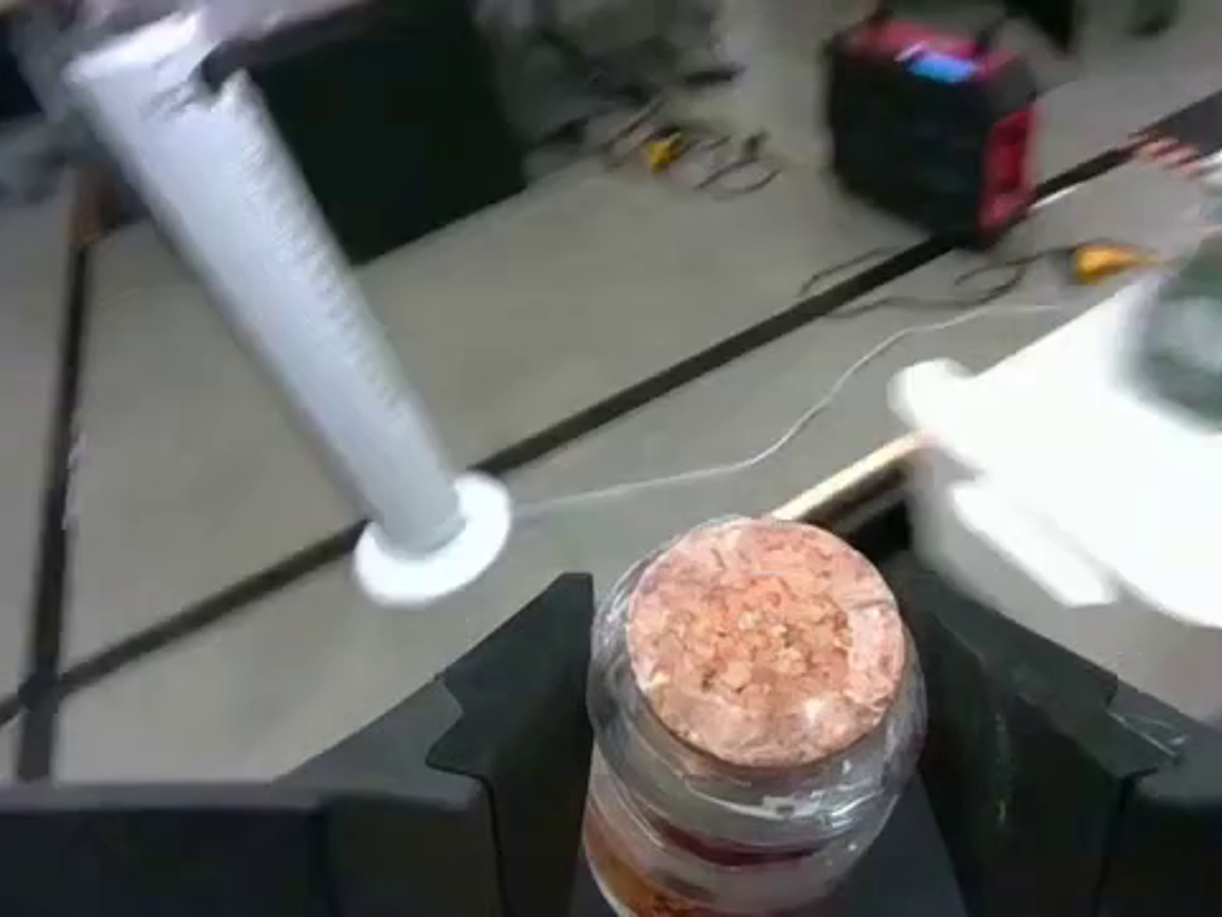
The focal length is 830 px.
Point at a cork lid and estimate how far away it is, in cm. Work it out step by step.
Location: (762, 632)
Endpoints: (627, 644), (905, 644)
Size in pixels = 905 - 627 = 278 px
Real size ≈ 3.0 cm
Depth = focal length * real size / size in pixels = 830 * 3.0 / 278 = 9.0 cm
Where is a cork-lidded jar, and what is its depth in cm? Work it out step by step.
Location: (757, 683)
Endpoints: (591, 718), (922, 718)
Size in pixels = 922 - 591 = 331 px
Real size ≈ 3.6 cm
Depth = focal length * real size / size in pixels = 830 * 3.6 / 331 = 9.0 cm
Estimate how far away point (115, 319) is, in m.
2.425
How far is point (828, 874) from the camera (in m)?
0.092
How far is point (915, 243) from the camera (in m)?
1.937
